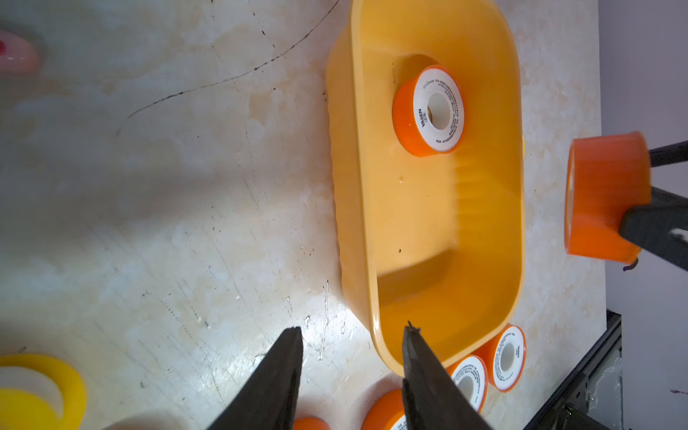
| the orange spool at pixel <607, 182> ahead of fingertips along the gripper's pointing direction | 0.052m |
| the orange spool at pixel <607, 182> sideways distance from gripper | Right by 0.133m |
